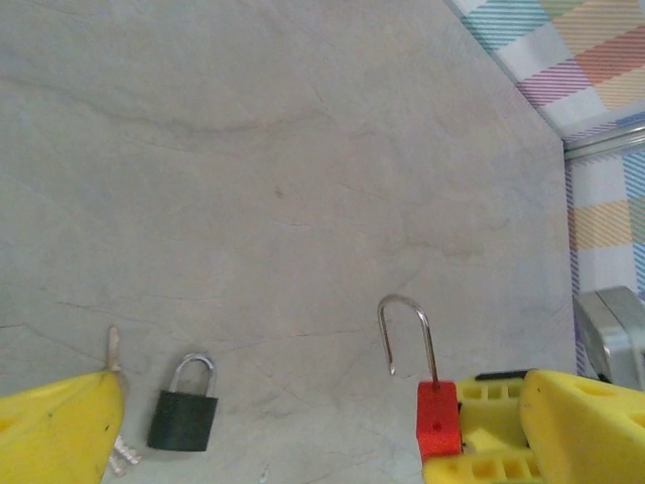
Based on the image, should the gripper go left or right to approach the black padlock at (182, 418)?
left
If the robot picked up the red padlock at (437, 405), would it need to carry it left or right to reach the black padlock at (182, 418)?
left
Does 20 centimetres of forward motion overshoot the black padlock at (182, 418), in terms of where the gripper's fingertips end up? Yes or no?
yes
